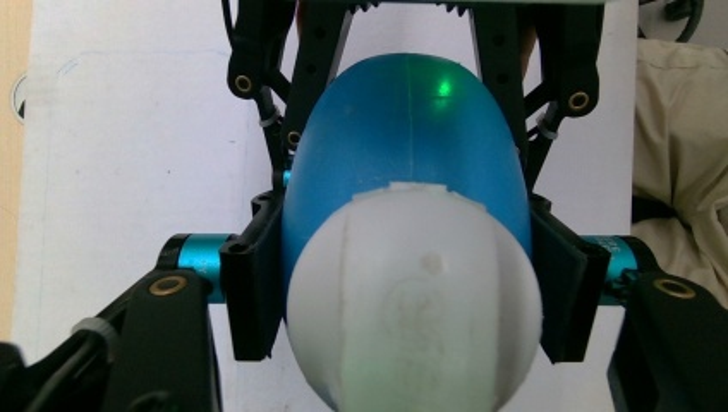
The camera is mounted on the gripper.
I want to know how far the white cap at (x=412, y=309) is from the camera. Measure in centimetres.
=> 5.2
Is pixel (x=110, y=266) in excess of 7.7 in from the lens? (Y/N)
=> Y.
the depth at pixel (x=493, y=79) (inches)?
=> 4.2
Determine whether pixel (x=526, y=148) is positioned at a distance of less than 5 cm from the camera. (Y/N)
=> N.
